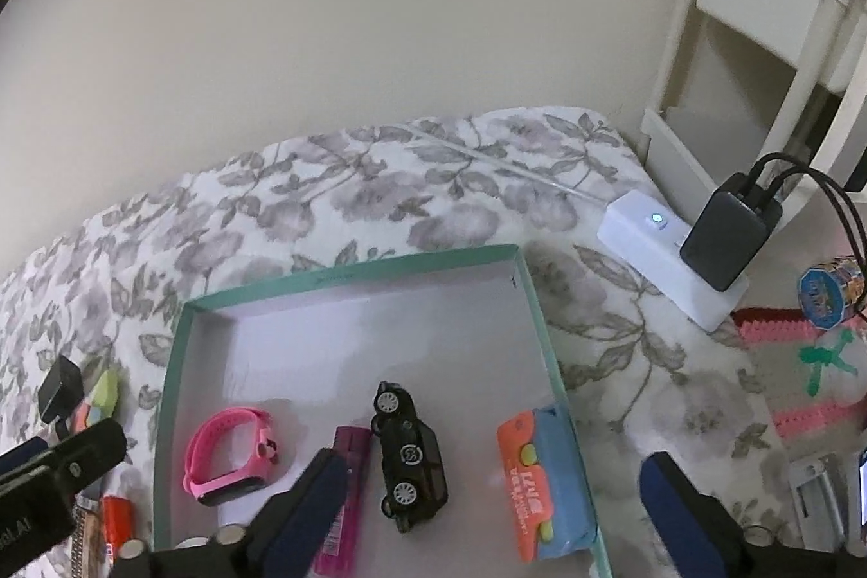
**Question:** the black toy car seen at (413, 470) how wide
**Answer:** About 2.7 centimetres

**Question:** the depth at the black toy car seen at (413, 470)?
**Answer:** About 16.6 centimetres

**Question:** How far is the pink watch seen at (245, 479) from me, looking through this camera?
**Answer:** About 17.0 centimetres

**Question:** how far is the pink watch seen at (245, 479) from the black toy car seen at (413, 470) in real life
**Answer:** About 9.6 centimetres

